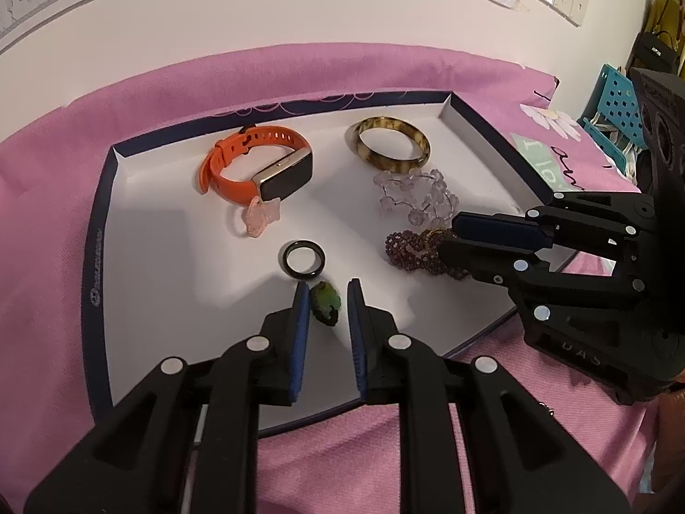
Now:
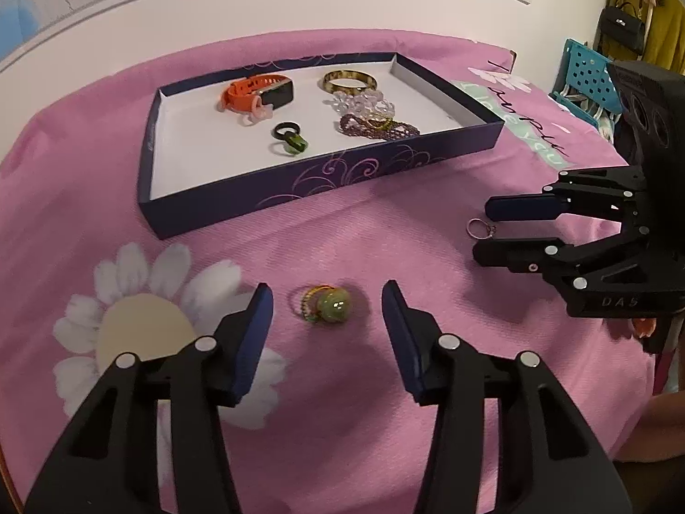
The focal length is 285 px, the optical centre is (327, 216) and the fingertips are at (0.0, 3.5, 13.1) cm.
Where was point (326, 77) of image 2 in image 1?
[358, 129]
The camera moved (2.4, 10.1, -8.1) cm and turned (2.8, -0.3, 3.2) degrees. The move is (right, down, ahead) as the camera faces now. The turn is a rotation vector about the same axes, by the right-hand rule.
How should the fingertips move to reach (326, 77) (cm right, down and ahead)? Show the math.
In image 1: (358, 129)
Lens distortion: too large to triangulate
Estimated depth: about 30.0 cm
Right of the camera: about -0.1 cm
Down from the camera: about -16.0 cm
Offset = (right, down, depth) - fingertips = (-0.1, -16.0, 30.0) - (0.0, 3.5, 13.1) = (-0.1, -19.5, 16.9) cm
Between the fingers? no
